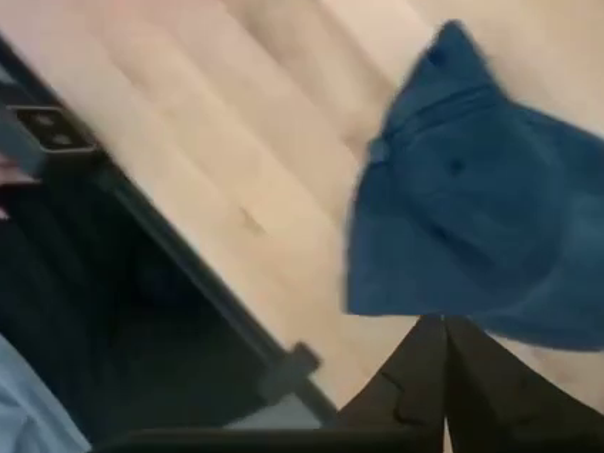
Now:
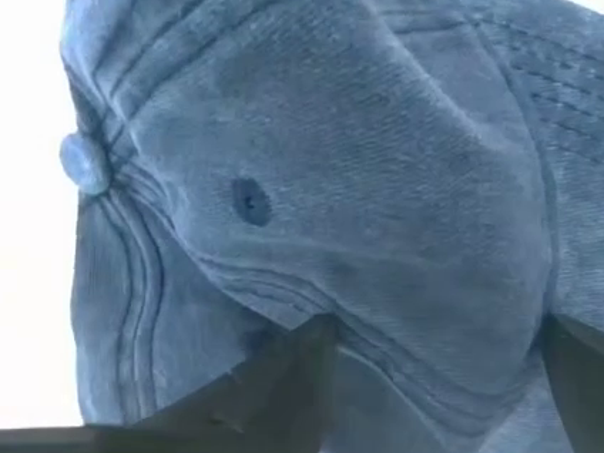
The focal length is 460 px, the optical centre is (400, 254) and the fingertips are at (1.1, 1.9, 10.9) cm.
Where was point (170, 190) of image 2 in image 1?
[422, 159]
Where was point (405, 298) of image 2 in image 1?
[503, 212]
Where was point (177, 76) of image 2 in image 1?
[445, 122]
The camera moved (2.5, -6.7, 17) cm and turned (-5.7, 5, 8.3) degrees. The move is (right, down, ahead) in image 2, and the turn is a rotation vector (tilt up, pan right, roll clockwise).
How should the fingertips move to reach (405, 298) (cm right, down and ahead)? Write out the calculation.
Same point in image 1: (503, 212)
Lens distortion: small
Corrected for the turn = (503, 212) rotated by (5.7, -5, -8.3) degrees = (453, 155)
Shift in y = 155 - 298 = -143 px
Pixels from centre = 155 - 254 = -99 px
Depth = (focal length * move down - pixels from centre * move ahead) / shift = (460 * (-6.7) - (-99) * 17) / (-143) = (-3082 - (-1683)) / (-143) = -1399 / (-143) = 9.8 cm
Right of the camera = (x - centre x) * depth / focal length = (405 - 400) * 9.8 / 460 = 0.1 cm
Down from the camera = (y - centre y) * depth / focal length = (298 - 254) * 9.8 / 460 = 0.9 cm
From the fingertips = (right, down, depth) - fingertips = (0.1, 0.9, 9.8) - (1.1, 1.9, 10.9) = (-1.0, -1.0, -1.1) cm
Between the fingers? maybe
